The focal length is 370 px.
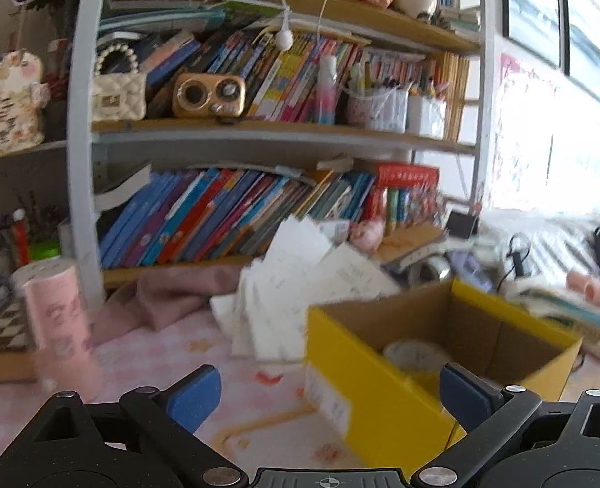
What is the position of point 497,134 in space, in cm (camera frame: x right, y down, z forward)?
(80.9, -47.8, 133.6)

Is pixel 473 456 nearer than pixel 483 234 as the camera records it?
Yes

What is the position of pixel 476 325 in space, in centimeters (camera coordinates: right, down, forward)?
(24.2, 10.9, 45.7)

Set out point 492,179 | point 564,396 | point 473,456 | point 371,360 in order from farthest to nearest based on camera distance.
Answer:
point 492,179 → point 564,396 → point 371,360 → point 473,456

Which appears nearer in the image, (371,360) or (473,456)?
(473,456)

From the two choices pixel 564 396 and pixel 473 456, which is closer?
pixel 473 456

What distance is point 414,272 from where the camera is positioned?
0.741m

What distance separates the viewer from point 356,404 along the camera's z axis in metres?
0.319

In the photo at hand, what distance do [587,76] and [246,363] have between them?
92.32 inches

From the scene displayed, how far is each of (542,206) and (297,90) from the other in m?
1.497

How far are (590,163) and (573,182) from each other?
276mm

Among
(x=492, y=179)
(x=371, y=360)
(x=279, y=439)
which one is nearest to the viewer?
(x=371, y=360)

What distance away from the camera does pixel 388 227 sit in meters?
0.933

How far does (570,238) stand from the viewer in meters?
1.386

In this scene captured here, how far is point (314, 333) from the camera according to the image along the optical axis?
15.05 inches

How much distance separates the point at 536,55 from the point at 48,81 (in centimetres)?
183.2

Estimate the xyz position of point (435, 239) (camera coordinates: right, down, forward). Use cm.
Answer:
(30.6, -1.4, 80.0)

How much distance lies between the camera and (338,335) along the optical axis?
341mm

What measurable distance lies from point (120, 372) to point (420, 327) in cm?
41.9

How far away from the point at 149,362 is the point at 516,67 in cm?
170.8

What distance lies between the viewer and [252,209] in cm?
79.1

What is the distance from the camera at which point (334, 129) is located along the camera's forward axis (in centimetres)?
75.0

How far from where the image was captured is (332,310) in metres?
0.403
